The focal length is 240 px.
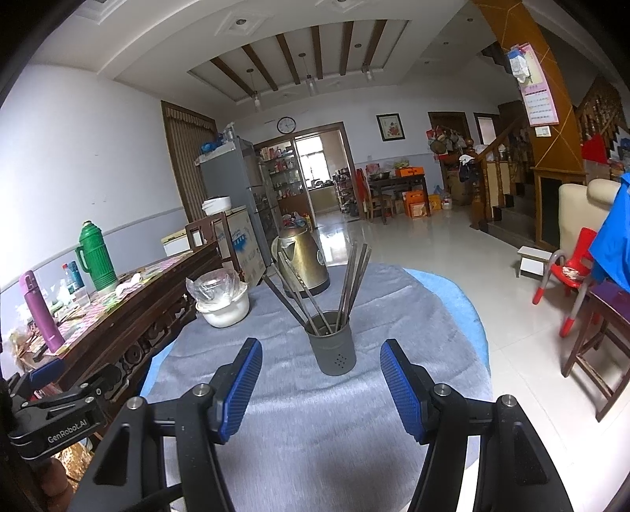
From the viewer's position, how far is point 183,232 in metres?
1.703

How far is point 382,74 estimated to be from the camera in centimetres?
298.9

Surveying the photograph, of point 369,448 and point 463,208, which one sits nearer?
point 369,448

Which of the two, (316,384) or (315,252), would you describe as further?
(315,252)

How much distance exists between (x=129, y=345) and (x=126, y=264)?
136.0 centimetres

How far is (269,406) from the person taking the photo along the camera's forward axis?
37.6 cm

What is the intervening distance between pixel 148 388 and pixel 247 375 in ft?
1.936

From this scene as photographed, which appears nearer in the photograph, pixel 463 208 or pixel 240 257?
pixel 240 257

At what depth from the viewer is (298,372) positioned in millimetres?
446

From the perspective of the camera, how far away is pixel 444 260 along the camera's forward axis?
2.081 meters

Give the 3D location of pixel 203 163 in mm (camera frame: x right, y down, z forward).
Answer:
(-1502, -1497, 2655)

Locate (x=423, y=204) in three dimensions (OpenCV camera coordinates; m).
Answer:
(1.800, -1.255, 3.778)

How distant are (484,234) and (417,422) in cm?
311.2

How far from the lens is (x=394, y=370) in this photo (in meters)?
0.098

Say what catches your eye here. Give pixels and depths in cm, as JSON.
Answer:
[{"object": "holder", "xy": [333, 351], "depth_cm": 39.3}, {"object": "grey tablecloth", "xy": [315, 425], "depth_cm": 32.3}]

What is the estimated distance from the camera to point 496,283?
4.863 ft

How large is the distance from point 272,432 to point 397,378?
0.325 m

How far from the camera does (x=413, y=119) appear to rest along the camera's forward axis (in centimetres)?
376.3
